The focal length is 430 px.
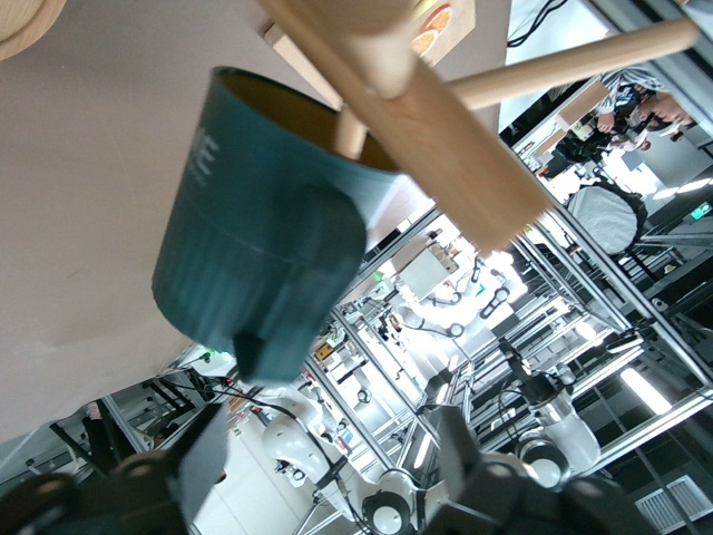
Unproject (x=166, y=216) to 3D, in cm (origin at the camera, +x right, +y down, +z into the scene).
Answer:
(-25.2, -7.2, 56.0)

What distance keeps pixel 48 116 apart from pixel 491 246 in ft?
1.21

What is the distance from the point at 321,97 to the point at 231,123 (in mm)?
466

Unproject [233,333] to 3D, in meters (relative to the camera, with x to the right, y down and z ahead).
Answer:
(-0.050, 0.024, 0.169)

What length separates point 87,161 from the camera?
0.39 metres

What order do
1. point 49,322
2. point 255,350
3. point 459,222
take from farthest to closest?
point 49,322
point 255,350
point 459,222

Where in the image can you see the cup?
(251, 222)

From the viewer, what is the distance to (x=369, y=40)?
0.11m

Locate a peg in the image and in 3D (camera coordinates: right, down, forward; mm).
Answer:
[352, 132], at (-2, -47, 145)

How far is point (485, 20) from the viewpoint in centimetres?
71.6

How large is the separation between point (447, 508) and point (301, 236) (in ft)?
0.30

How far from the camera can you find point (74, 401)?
0.89m

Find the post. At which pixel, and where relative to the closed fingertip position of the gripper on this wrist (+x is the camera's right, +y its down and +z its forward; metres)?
(407, 109), offset (0.023, -0.107, -0.046)

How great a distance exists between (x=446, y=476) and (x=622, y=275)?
5.393 ft

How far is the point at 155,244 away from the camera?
23.55 inches

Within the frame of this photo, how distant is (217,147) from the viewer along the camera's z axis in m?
0.15

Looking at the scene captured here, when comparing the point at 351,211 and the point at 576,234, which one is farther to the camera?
the point at 576,234

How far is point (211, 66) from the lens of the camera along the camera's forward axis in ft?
1.31

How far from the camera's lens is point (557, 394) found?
1032 millimetres
